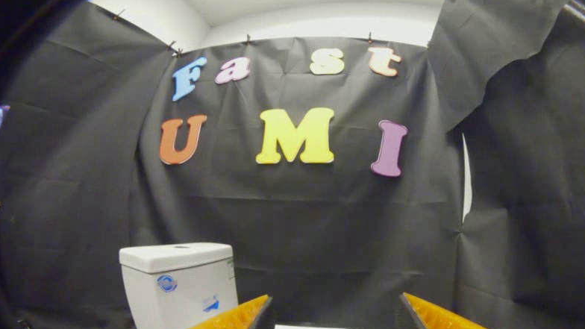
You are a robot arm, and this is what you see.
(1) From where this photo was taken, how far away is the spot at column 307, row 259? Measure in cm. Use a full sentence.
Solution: Seen from the camera, the spot at column 307, row 259 lies at a depth of 106.4 centimetres.
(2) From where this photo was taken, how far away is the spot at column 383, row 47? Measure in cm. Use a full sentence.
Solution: Seen from the camera, the spot at column 383, row 47 lies at a depth of 125.0 centimetres.
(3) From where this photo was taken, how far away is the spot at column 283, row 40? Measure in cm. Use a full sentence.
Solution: Seen from the camera, the spot at column 283, row 40 lies at a depth of 139.9 centimetres.
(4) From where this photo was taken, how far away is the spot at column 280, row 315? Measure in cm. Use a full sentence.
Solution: Seen from the camera, the spot at column 280, row 315 lies at a depth of 102.9 centimetres.
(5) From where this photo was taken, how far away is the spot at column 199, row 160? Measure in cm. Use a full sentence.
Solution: Seen from the camera, the spot at column 199, row 160 lies at a depth of 126.0 centimetres.
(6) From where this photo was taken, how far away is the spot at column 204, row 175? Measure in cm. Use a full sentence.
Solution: Seen from the camera, the spot at column 204, row 175 lies at a depth of 123.7 centimetres.
